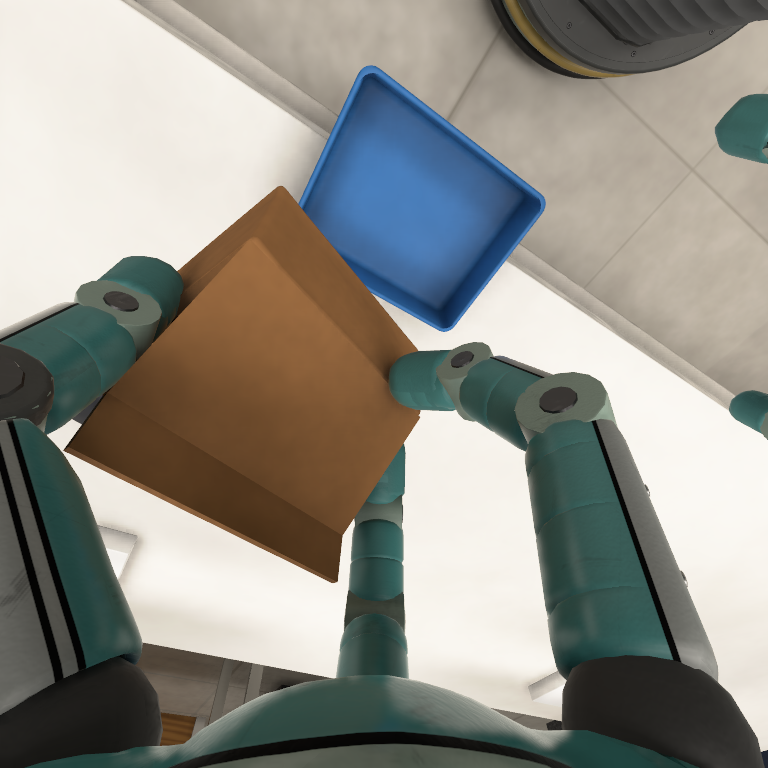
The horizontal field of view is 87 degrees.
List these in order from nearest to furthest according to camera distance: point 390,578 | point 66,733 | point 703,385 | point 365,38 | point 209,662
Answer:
point 66,733, point 390,578, point 703,385, point 365,38, point 209,662

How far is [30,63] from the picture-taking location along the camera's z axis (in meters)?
0.278

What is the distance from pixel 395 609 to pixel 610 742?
0.090 meters

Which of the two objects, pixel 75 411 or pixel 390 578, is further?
pixel 390 578

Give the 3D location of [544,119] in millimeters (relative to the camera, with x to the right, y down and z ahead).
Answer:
(379, -624, 957)

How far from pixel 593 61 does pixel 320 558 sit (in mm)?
924

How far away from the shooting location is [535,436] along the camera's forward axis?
7.8 centimetres

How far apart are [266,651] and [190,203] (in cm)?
82.5

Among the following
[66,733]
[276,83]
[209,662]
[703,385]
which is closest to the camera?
[66,733]

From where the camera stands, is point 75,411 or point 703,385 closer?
point 75,411

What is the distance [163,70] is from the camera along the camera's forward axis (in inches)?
11.15

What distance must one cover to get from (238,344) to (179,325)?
0.014m

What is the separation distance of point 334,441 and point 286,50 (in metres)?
1.059

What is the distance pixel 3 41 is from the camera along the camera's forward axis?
271mm

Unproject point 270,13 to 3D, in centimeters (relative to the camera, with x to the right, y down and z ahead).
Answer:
(-23.2, -75.8, 83.0)

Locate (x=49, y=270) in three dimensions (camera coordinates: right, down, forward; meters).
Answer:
(-0.296, -0.100, 0.358)

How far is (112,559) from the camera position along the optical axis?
0.555 metres

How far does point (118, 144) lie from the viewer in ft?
1.007

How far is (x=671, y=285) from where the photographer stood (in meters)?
1.212

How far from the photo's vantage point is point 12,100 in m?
0.289

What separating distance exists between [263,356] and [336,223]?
0.272m

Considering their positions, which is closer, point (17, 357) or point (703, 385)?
point (17, 357)

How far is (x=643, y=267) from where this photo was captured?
3.859 feet
